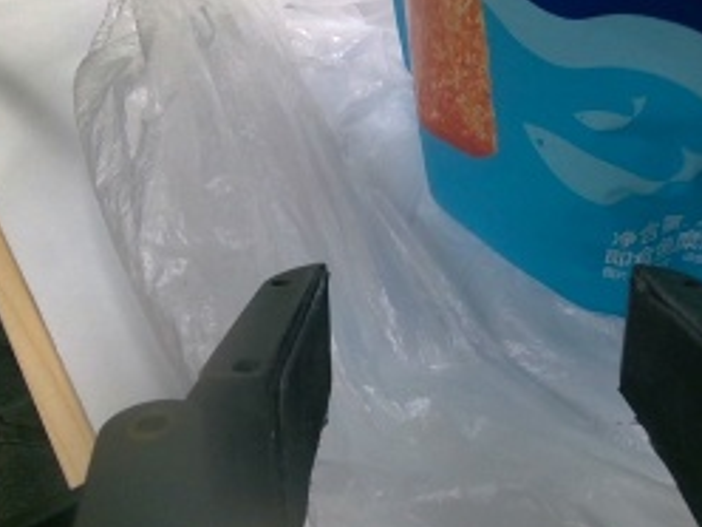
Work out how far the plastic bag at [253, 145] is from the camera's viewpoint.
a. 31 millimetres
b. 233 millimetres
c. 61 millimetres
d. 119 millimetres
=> b
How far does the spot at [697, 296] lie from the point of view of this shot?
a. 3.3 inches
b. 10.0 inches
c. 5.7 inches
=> a
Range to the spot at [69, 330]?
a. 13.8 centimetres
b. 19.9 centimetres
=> b
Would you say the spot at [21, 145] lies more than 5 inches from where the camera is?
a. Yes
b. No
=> a
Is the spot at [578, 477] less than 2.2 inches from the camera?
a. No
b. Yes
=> a
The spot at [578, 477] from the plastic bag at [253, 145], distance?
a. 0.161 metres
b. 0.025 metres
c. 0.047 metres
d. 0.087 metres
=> a
